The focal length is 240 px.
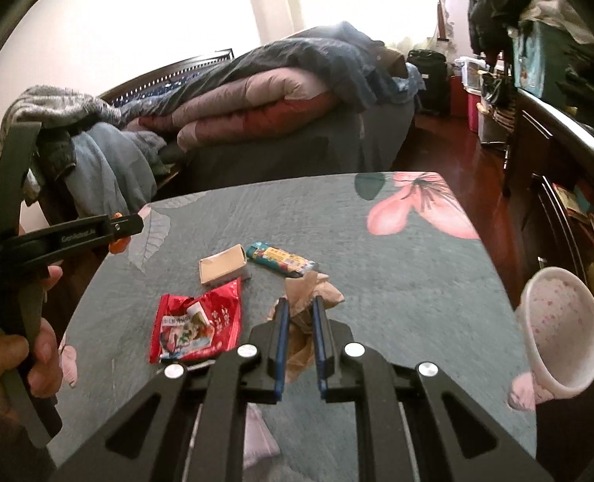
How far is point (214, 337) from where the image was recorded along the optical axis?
18.3 centimetres

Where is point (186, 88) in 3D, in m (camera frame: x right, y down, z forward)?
(-0.374, -0.515, 0.621)

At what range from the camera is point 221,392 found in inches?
2.03

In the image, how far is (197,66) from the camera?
1946 millimetres

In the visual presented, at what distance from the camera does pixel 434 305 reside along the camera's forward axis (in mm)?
176

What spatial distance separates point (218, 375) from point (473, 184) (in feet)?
5.13

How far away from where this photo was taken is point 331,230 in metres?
0.27

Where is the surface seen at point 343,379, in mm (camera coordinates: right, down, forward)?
(14, 42, 62)

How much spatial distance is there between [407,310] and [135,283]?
33.0cm

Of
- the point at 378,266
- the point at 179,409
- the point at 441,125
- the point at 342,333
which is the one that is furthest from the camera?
the point at 441,125

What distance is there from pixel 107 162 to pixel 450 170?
68.01 inches

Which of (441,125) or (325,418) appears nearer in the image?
(325,418)

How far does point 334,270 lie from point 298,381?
110mm

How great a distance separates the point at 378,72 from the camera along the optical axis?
0.58 meters

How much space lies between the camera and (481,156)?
133.2 centimetres

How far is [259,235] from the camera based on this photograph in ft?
0.95

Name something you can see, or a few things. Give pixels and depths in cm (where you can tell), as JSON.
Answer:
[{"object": "pink bin", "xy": [562, 328]}, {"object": "crumpled brown paper", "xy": [309, 297], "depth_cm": 11.1}, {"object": "red wrapper", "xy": [200, 324], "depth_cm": 19.8}]

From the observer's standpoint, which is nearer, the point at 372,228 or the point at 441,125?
the point at 372,228
